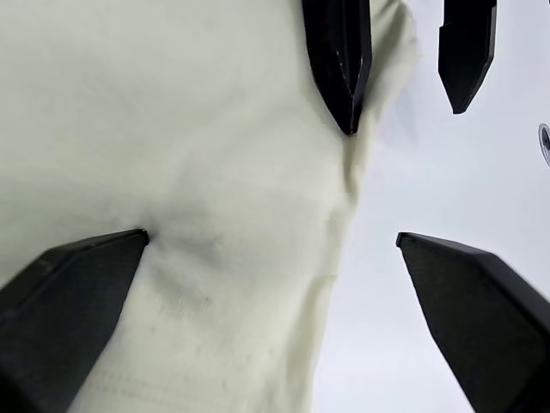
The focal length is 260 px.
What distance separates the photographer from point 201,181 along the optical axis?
0.107 meters

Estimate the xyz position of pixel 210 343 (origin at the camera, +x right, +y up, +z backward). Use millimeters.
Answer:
(-24, -47, -100)

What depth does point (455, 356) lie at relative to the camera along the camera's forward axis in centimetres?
6.8

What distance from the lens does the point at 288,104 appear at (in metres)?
0.136

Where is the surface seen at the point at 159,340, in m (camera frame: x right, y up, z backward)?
(-0.039, -0.040, -0.089)

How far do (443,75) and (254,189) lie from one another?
0.161m

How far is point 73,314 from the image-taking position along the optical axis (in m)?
0.063

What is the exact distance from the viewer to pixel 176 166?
4.11 inches

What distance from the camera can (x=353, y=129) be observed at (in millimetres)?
142

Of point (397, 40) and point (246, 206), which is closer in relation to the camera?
point (246, 206)

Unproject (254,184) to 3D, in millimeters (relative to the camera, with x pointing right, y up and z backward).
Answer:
(-9, 17, -118)

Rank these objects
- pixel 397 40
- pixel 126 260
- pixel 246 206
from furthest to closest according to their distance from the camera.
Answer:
pixel 397 40
pixel 246 206
pixel 126 260

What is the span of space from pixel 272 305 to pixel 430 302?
6.0 cm

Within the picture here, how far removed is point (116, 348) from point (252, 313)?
0.050 metres

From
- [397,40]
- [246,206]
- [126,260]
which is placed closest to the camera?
[126,260]

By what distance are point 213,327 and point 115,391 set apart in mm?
37

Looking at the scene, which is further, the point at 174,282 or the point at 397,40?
the point at 397,40

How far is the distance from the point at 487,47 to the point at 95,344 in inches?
9.20

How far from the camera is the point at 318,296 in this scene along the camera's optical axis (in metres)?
0.121

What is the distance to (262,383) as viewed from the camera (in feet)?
0.364

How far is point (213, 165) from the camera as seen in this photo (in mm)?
110

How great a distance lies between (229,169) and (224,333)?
68mm
